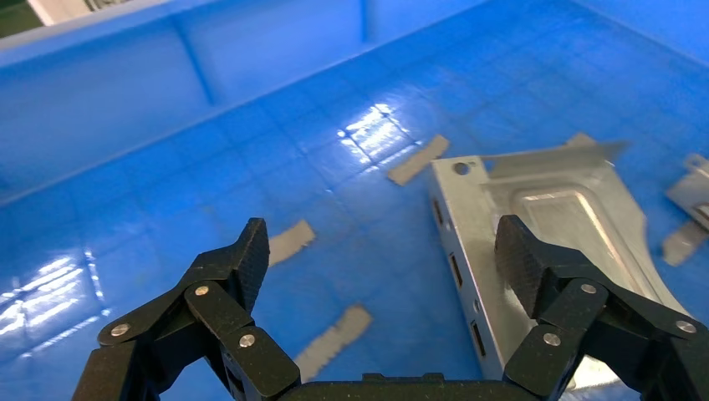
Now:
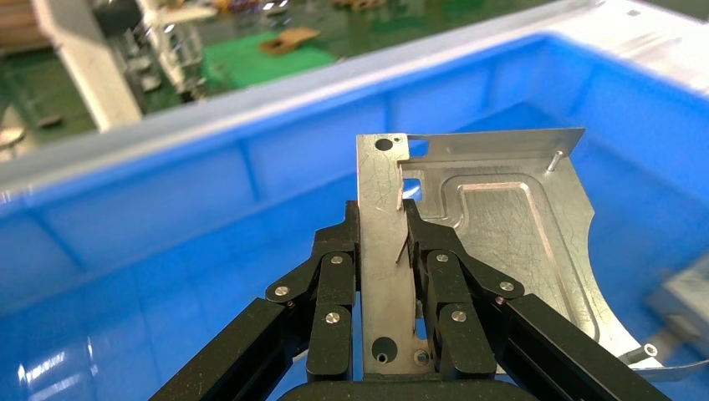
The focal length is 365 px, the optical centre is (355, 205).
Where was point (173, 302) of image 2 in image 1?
[114, 219]
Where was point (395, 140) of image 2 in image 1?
moved
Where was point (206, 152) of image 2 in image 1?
[130, 35]
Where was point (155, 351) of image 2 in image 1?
[93, 271]
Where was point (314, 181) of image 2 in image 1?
[278, 82]
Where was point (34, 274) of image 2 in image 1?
out of view
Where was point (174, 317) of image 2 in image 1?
[115, 235]
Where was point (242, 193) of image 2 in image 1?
[189, 94]
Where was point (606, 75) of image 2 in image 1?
out of view
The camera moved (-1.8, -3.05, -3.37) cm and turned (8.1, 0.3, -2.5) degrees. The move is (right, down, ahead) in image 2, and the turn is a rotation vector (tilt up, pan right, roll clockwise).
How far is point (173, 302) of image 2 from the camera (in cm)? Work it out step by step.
Same point in image 1: (114, 219)
Lens distortion: small
With the camera's turn undone = (114, 219) rotated by (-8.1, -0.3, 2.5) degrees = (106, 261)
Shift in x = 106 - 173 = -67 px
Pixels from centre = 106 - 355 = -249 px
Depth = (focal length * move right - pixels from centre * move ahead) / shift = (365 * (-1.8) - (-249) * (-3.37)) / (-67) = (-657 - 839.13) / (-67) = -1496.13 / (-67) = 22.3 cm
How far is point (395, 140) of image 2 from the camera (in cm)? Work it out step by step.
Same point in image 1: it moved, so can't triangulate
Depth by eye ~ 17.7 cm
